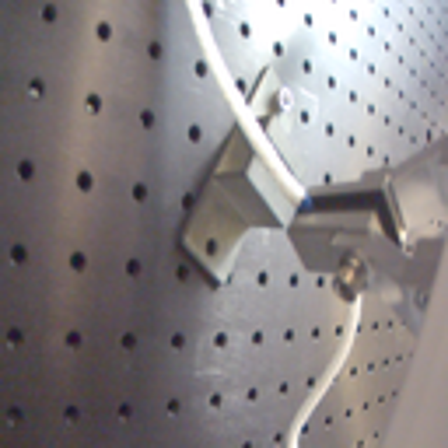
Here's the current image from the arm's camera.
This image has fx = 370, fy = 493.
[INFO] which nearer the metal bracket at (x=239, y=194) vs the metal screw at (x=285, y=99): metal bracket
